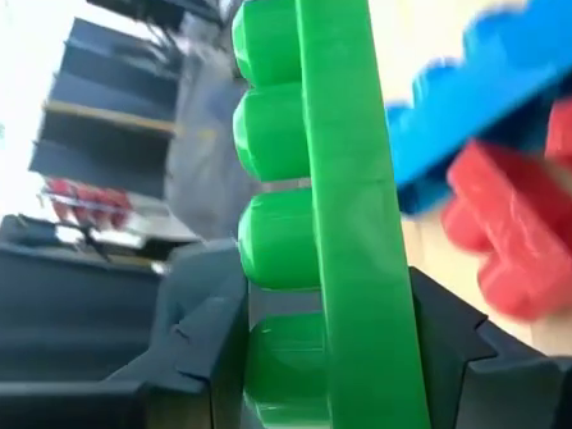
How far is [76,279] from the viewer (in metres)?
1.31

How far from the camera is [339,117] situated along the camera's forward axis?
0.11m

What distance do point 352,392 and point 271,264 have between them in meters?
0.04

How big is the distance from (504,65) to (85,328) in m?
1.39

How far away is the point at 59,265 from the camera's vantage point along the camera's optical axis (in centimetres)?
129.6

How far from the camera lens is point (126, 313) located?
4.455 feet

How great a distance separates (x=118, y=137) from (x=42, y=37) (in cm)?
88.4

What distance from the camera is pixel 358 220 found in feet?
0.32

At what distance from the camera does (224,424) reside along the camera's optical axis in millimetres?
77

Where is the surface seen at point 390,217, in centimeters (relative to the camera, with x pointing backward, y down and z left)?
(-9.7, 0.1, -2.4)

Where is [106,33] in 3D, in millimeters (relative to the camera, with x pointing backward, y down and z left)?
(-3567, -1571, 1563)

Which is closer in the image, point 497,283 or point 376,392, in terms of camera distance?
point 376,392

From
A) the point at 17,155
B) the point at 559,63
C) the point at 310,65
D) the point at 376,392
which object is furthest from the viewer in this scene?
the point at 17,155

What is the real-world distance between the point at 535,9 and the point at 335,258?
128 mm

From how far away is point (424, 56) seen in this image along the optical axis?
254 mm

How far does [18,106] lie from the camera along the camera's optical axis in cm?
290.0

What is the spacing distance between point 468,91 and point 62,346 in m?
1.37

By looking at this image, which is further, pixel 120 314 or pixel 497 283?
pixel 120 314

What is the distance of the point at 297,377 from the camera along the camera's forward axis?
0.10 meters

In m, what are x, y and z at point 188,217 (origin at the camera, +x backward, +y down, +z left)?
(-0.420, 0.003, 0.099)

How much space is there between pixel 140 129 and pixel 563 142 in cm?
378.6

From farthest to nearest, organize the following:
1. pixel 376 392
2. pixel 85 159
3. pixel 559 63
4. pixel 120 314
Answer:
pixel 85 159, pixel 120 314, pixel 559 63, pixel 376 392
